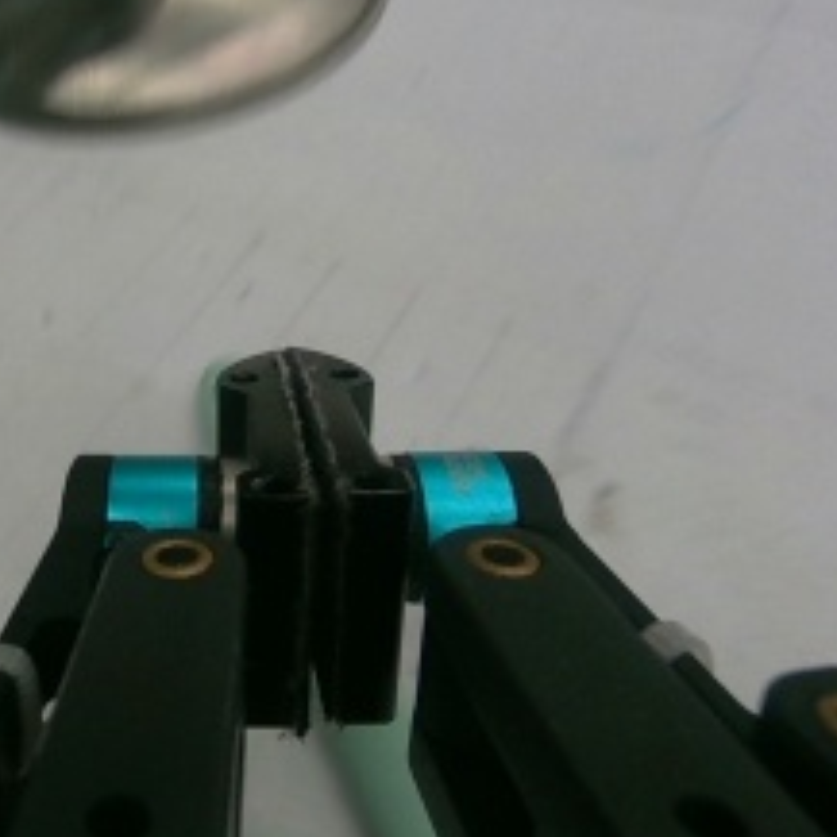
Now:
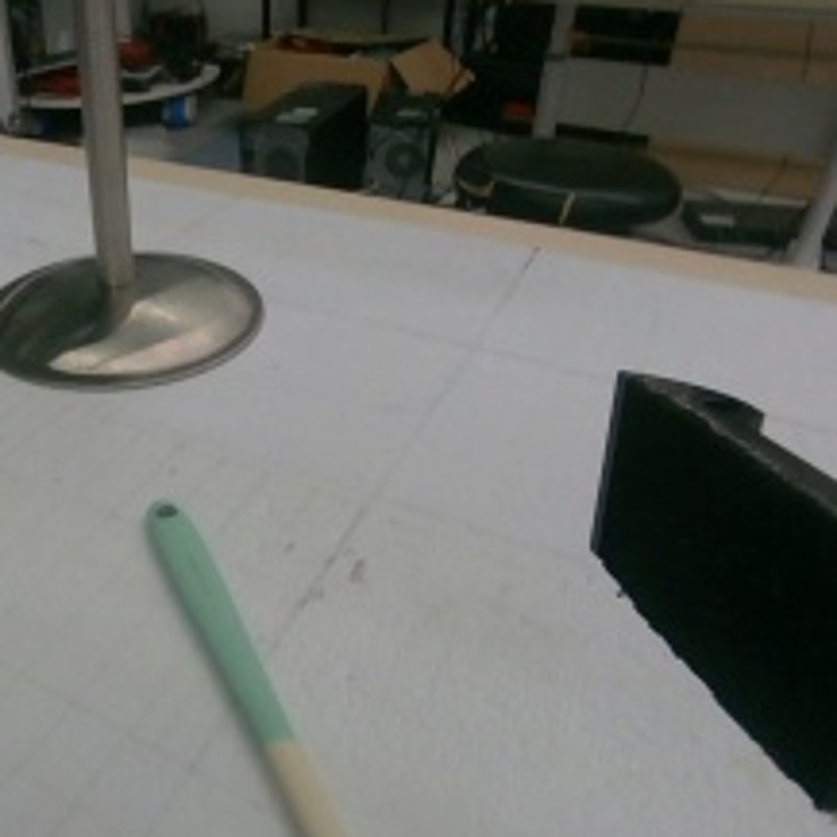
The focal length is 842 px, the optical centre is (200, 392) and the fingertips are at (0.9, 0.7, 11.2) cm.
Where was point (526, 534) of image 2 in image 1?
out of view
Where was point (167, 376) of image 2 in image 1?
[233, 107]
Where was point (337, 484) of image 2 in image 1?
[548, 312]
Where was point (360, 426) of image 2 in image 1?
[581, 187]
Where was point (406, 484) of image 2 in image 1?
[681, 308]
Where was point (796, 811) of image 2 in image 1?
out of view
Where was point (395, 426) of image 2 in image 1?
[647, 184]
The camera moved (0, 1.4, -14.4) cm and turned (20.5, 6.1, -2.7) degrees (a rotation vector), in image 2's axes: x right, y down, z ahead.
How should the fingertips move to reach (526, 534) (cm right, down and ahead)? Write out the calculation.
Match in image 1: out of view, so can't triangulate
Depth by eye ≈ 29.0 cm
Right of the camera = (x − centre x) × depth ÷ focal length = (526 − 200) × 29.0 ÷ 842 = 11.2 cm
Down from the camera = (y − centre y) × depth ÷ focal length = (534 − 392) × 29.0 ÷ 842 = 4.9 cm
Offset = (right, down, depth) − fingertips = (11.2, 4.9, 29.0) − (0.9, 0.7, 11.2) = (10.3, 4.2, 17.8) cm
Between the fingers? no
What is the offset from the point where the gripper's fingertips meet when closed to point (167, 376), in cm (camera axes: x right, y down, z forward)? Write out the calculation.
Match in image 1: (233, 107)
Lens distortion: small
With the camera's turn undone = (233, 107) rotated by (-20.5, -6.1, 2.7) degrees = (149, 418)
Disparity in y = 418 − 376 = 42 px
Pixels from centre = 418 − 392 = 26 px
Depth = (focal length × move down − pixels from centre × move ahead) ÷ disparity = (842 × 1.4 − 26 × (-14.4)) ÷ 42 = (1178.8 − (-374.4)) ÷ 42 = 1553.2 ÷ 42 = 37.0 cm
Right of the camera = (x − centre x) × depth ÷ focal length = (167 − 200) × 37.0 ÷ 842 = -1.5 cm
Down from the camera = (y − centre y) × depth ÷ focal length = (376 − 392) × 37.0 ÷ 842 = -0.7 cm
Offset = (right, down, depth) − fingertips = (-1.5, -0.7, 37.0) − (0.9, 0.7, 11.2) = (-2.4, -1.4, 25.8) cm
Between the fingers? no
